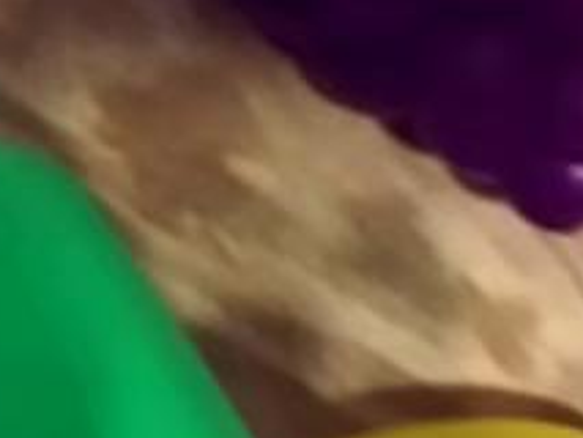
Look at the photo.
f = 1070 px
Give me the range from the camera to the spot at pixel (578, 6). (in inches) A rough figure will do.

6

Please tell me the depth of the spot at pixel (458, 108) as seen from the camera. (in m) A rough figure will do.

0.15

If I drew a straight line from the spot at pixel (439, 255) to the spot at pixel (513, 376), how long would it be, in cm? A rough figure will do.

3

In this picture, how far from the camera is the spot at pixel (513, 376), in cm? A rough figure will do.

19

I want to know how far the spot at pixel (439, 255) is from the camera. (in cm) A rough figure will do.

19

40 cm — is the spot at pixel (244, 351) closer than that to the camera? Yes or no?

Yes

